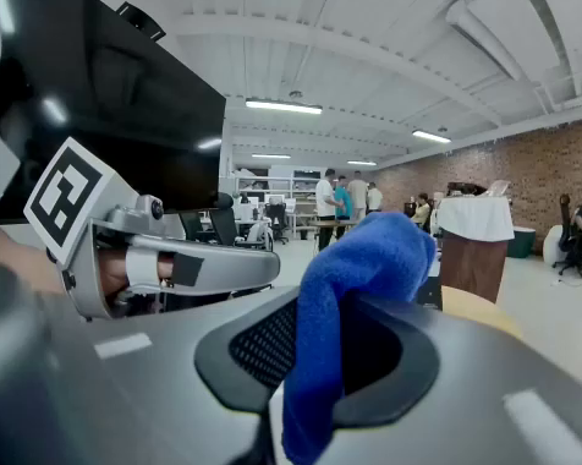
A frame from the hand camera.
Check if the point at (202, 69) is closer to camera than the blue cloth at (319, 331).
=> nope
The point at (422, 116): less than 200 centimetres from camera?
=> nope
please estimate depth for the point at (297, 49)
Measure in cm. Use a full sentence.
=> From the viewpoint of this photo, the point at (297, 49) is 157.8 centimetres away.
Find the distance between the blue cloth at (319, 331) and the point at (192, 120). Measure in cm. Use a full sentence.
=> The segment joining the blue cloth at (319, 331) and the point at (192, 120) has a length of 106.2 centimetres.
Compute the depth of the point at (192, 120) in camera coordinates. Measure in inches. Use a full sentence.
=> The z-distance from the camera to the point at (192, 120) is 31.2 inches.
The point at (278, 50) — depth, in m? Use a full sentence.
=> From the lens, the point at (278, 50) is about 1.617 metres away.
